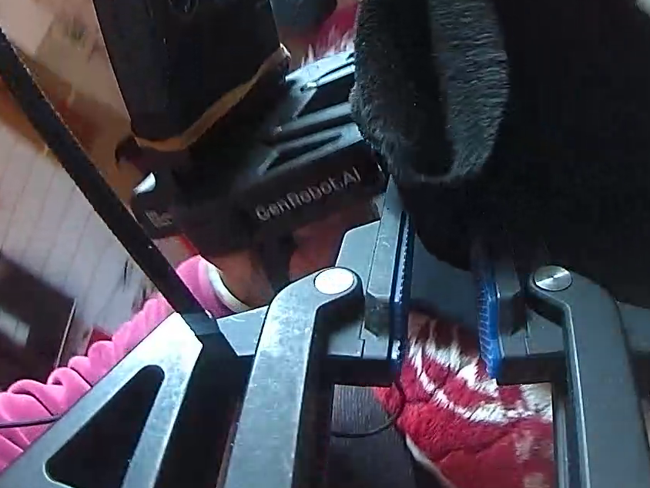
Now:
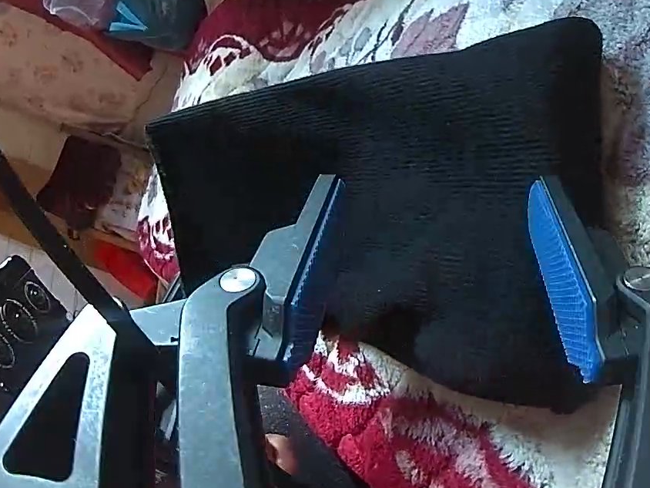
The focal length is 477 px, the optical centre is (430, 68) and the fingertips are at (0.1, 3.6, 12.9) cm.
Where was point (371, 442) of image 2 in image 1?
[494, 461]
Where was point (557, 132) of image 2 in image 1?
out of view
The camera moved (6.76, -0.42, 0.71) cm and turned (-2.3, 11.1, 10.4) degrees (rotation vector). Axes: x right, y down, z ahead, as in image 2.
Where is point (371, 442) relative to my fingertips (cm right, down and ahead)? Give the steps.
Same point in image 1: (494, 461)
Lens distortion: too large to triangulate
Estimated depth: about 20.4 cm
Right of the camera: about -3.3 cm
Down from the camera: about 20.8 cm
Offset = (right, down, depth) - fingertips = (-3.3, 20.8, 20.4) - (0.1, 3.6, 12.9) = (-3.4, 17.2, 7.5) cm
Between the fingers? no
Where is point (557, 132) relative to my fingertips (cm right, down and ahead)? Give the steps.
Same point in image 1: out of view, so can't triangulate
Estimated depth: about 14.1 cm
Right of the camera = (x - centre x) * depth / focal length = (557 - 430) * 14.1 / 477 = 3.8 cm
Down from the camera = (y - centre y) * depth / focal length = (132 - 68) * 14.1 / 477 = 1.9 cm
Offset = (right, down, depth) - fingertips = (3.8, 1.9, 14.1) - (0.1, 3.6, 12.9) = (3.7, -1.7, 1.2) cm
Between the fingers? no
